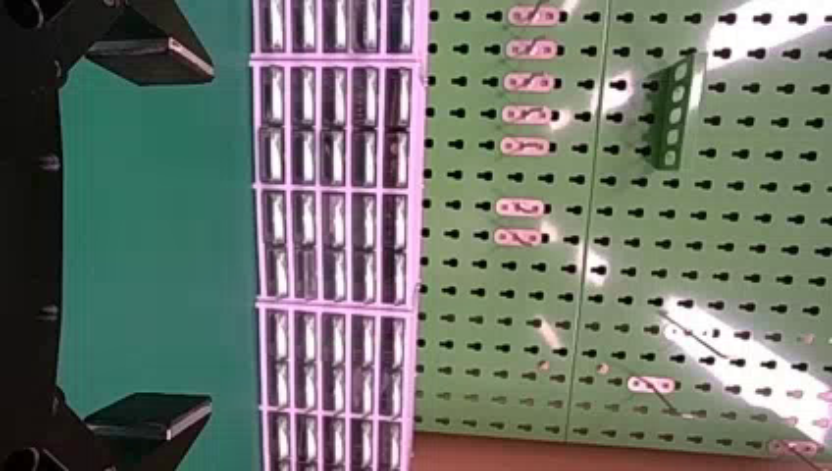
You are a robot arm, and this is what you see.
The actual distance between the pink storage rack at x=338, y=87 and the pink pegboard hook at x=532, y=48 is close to 323 millimeters.
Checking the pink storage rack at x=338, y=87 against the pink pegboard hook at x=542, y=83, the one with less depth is the pink storage rack.
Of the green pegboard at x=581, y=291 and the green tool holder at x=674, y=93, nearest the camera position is the green tool holder.
